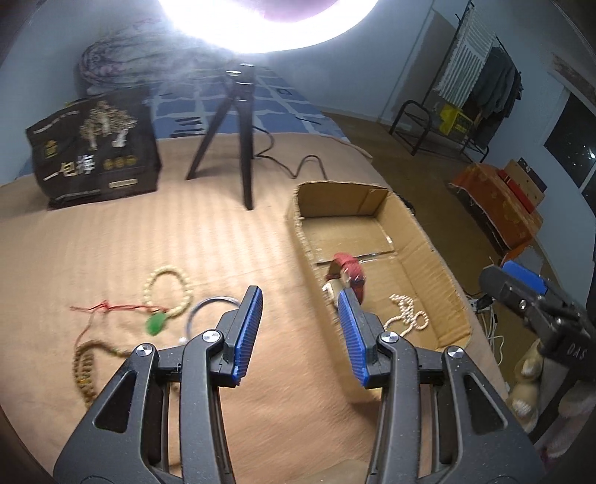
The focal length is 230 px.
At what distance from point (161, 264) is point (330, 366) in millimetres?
224

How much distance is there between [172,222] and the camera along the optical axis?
0.917 ft

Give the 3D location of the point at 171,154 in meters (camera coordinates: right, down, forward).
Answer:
(-0.238, -0.151, 0.366)

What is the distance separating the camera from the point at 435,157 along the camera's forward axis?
70.19 inches

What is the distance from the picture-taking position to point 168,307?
0.210m

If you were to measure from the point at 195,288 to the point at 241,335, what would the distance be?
0.587 ft

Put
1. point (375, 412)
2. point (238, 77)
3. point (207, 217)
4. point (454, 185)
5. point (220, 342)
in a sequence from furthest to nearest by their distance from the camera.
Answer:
point (454, 185)
point (207, 217)
point (238, 77)
point (375, 412)
point (220, 342)

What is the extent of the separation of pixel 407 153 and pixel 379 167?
0.535m

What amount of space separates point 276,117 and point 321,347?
0.597m

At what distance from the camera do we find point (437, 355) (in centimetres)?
6.4

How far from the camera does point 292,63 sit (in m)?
1.269

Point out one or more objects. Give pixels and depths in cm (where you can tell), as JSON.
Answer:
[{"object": "brown bead string", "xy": [88, 367]}, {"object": "red cord", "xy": [155, 323]}, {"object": "black tripod", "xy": [246, 130], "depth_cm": 28.0}, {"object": "cream bead bracelet", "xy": [170, 285]}, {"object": "thin bangle", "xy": [209, 305]}, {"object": "open cardboard box", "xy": [421, 231], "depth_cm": 29.6}]

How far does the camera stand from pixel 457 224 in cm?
113.9

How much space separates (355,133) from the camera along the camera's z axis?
1539 mm

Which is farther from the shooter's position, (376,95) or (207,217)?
(376,95)

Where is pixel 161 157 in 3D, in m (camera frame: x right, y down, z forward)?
(-0.256, -0.145, 0.356)

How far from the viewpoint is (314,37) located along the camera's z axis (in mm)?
197

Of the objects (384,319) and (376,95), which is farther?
(376,95)
